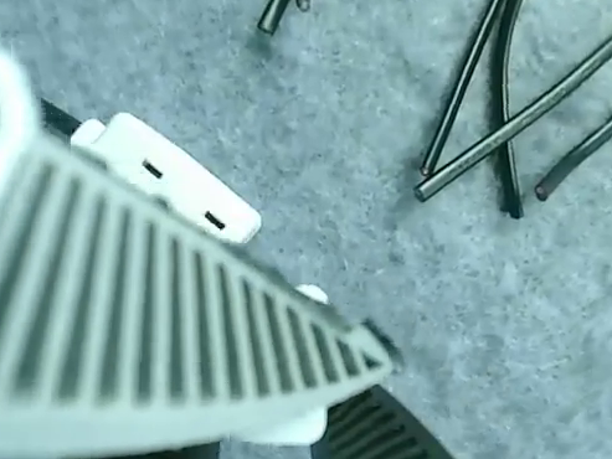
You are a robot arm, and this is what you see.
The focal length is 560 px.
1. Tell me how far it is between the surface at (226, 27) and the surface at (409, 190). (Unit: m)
Roughly 0.074m.
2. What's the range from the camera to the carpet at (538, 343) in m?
Roughly 0.173m.
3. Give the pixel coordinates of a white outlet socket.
(168, 184)
